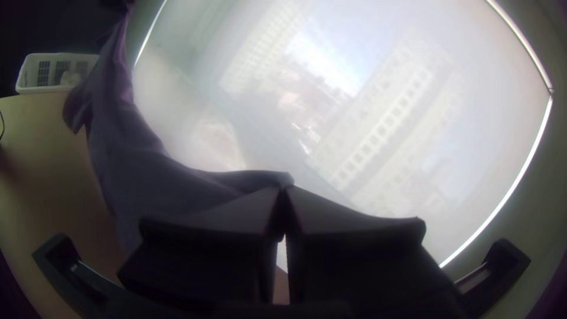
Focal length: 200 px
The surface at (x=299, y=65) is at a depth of 26.3 inches.
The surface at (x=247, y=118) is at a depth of 30.5 inches.
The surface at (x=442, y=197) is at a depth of 20.0 inches.
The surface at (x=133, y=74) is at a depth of 40.9 inches.
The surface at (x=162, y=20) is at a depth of 34.9 inches.
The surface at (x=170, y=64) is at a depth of 35.0 inches.
